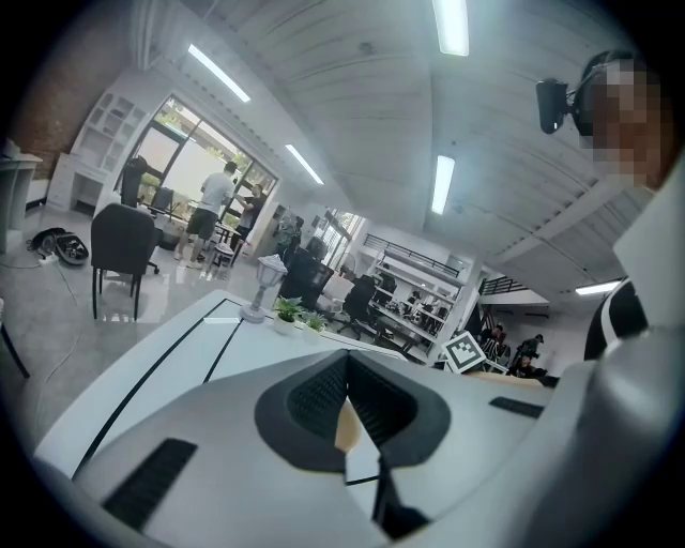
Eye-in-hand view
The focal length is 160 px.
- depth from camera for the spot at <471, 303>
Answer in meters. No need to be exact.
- It's about 4.42m away.
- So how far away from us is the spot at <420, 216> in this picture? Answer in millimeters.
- I'd say 3283mm.
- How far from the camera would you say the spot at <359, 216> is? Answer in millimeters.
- Close to 4197mm.
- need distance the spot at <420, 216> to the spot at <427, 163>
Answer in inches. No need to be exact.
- Looks like 60in.
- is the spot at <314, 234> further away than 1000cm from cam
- no
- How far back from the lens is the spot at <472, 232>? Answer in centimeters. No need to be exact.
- It's about 273cm away.
